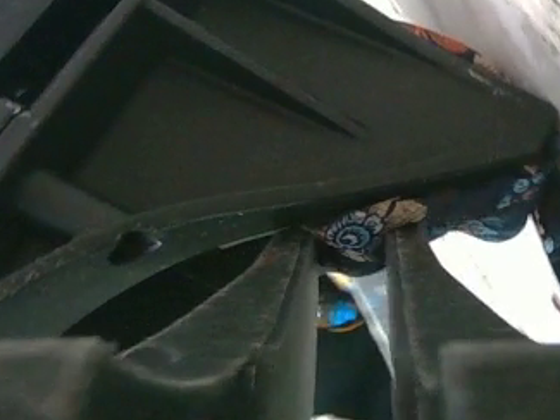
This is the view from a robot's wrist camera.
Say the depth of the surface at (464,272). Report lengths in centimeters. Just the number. 27.4
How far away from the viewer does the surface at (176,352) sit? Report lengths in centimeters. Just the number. 8.0
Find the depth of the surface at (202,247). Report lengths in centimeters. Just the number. 12.9
